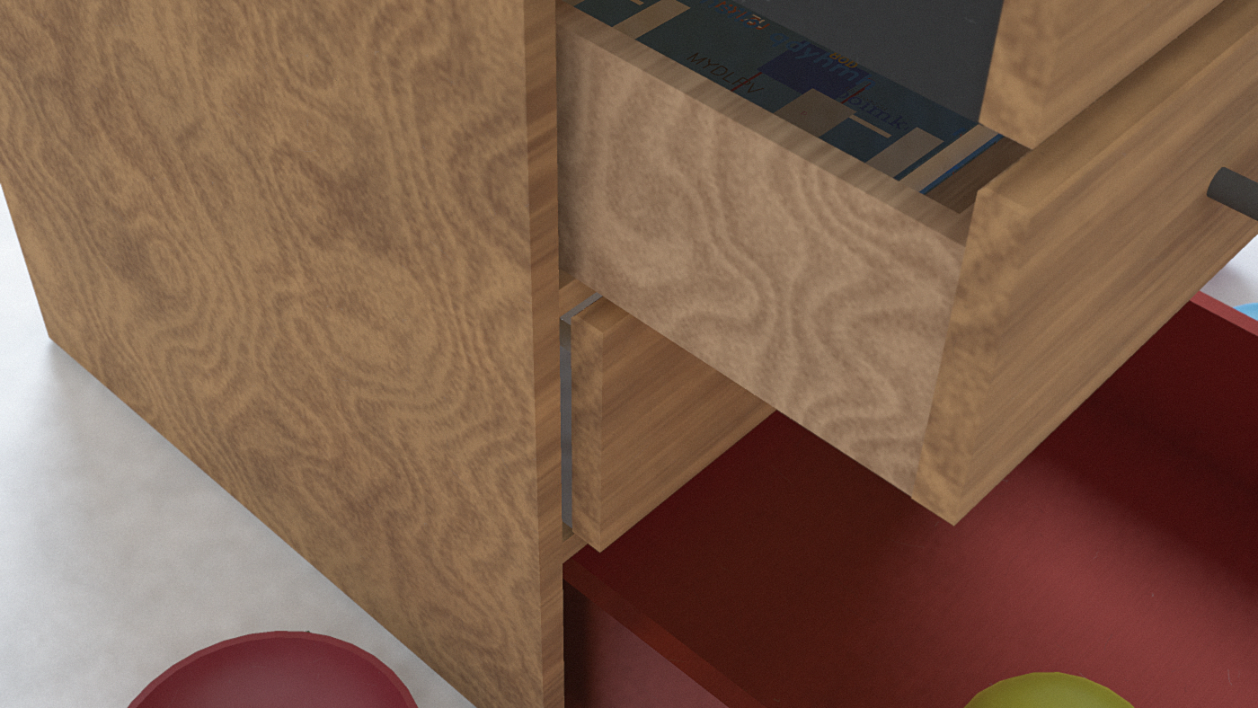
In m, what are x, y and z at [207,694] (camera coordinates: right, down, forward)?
(-0.151, 0.122, 0.579)

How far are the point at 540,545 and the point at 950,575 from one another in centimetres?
20.4

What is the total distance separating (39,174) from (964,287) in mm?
427

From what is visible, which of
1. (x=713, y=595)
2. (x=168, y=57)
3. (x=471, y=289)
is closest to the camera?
(x=471, y=289)

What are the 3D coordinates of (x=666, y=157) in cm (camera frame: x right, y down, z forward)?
(0.9, -4.6, 37.8)

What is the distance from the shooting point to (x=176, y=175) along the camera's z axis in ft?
1.763

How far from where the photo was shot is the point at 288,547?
0.646 m

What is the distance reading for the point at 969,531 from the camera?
0.640 metres

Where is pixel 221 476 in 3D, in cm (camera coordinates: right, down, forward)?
(-16.6, 5.0, 65.9)

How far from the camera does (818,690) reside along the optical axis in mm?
585

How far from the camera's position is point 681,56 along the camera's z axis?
47.7 centimetres

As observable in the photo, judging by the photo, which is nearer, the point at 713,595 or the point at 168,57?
the point at 168,57

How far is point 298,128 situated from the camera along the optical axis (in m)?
0.460

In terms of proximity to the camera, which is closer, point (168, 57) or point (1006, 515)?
point (168, 57)

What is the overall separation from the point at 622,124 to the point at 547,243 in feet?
0.143

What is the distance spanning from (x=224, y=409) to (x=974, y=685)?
299mm

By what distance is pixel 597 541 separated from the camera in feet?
1.617

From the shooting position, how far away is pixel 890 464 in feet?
1.238

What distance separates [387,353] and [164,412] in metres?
0.212

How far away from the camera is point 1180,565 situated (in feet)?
2.066

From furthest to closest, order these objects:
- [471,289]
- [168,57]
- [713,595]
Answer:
1. [713,595]
2. [168,57]
3. [471,289]

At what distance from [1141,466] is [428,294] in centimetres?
34.6
